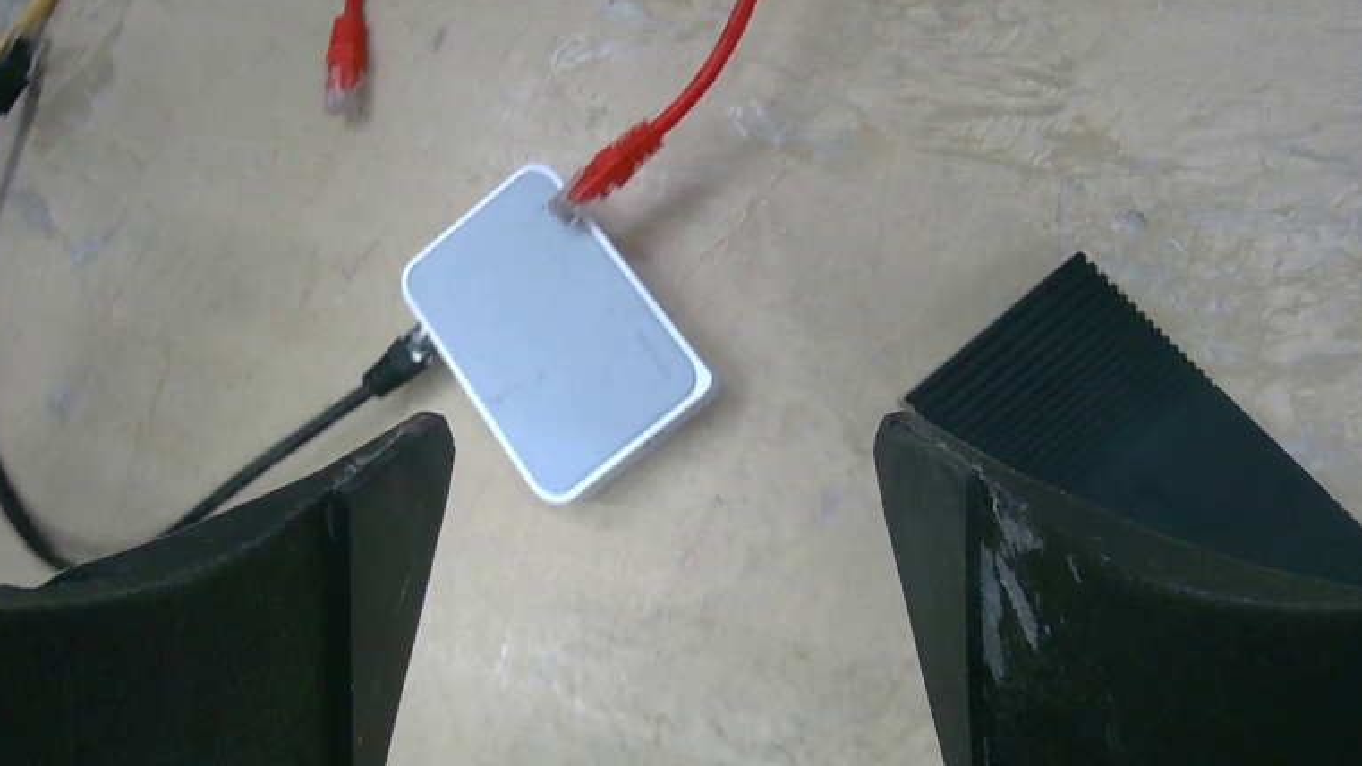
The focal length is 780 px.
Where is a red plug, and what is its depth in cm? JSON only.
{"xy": [348, 33], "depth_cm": 31.8}
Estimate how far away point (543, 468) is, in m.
0.254
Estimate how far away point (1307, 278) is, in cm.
22.7
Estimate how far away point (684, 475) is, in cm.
26.7
